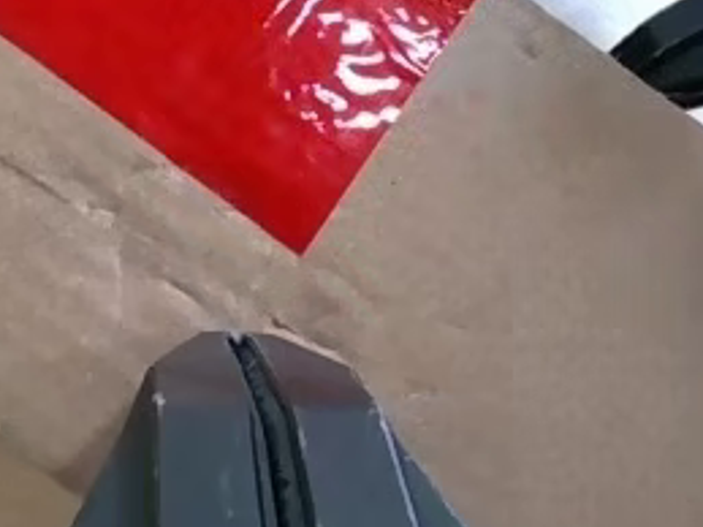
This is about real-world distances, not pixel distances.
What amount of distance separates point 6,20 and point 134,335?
39mm

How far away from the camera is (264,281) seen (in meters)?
0.12

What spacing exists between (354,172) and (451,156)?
0.57 inches

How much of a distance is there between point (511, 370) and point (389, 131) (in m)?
0.03

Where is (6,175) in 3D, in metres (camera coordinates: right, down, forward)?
(-0.035, -0.009, 0.107)

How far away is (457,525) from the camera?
0.234 ft

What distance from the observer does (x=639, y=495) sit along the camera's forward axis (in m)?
0.12

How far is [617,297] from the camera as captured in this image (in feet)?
0.45

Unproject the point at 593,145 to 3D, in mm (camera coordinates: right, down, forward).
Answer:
(31, -15, 147)

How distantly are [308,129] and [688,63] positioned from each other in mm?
91

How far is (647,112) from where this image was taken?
15.6 cm

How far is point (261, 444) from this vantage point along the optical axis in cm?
7.4

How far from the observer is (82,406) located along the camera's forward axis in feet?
0.33

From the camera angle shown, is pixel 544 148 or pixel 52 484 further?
pixel 544 148

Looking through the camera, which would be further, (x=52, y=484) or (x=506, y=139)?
(x=506, y=139)

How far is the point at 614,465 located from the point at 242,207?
0.05m

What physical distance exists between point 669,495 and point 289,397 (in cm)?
6.1

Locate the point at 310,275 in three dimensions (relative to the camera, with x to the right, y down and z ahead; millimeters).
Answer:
(-5, 1, 118)

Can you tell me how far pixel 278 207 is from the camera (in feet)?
0.39

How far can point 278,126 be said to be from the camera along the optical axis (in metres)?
0.12
